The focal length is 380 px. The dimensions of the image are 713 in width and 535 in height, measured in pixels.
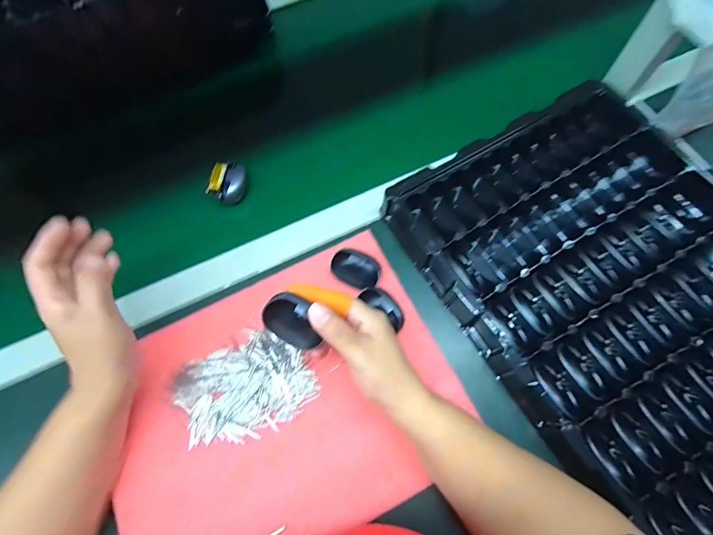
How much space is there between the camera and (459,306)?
40.8 centimetres

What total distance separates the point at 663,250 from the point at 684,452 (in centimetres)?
20.6

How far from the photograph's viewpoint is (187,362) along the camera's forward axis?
40.0 centimetres

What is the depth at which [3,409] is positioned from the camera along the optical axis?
1.339ft

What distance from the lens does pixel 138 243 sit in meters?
0.573

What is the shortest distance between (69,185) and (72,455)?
571 mm

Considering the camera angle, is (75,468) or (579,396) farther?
(579,396)

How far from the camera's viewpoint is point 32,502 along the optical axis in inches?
11.76

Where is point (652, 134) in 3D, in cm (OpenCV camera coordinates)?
(36.5, -16.4, 46.5)

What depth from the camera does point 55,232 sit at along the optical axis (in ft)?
1.057

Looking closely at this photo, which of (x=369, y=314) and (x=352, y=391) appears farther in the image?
(x=352, y=391)

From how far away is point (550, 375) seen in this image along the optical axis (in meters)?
0.378

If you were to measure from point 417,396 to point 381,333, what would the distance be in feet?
0.190

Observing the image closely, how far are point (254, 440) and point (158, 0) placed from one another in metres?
0.568

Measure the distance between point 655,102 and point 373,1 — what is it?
0.513m

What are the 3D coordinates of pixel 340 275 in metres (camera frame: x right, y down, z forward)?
(-0.018, 0.009, 0.426)

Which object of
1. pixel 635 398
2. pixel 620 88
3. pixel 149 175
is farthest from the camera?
pixel 149 175

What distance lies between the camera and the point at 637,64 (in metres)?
0.472

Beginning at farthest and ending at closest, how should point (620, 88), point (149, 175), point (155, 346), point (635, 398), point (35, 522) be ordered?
point (149, 175)
point (620, 88)
point (155, 346)
point (635, 398)
point (35, 522)

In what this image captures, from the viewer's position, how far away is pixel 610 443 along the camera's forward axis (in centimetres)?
35.0

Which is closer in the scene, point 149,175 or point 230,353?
point 230,353

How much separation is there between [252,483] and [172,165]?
0.651 m

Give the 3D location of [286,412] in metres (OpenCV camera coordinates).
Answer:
(-0.071, 0.147, 0.377)
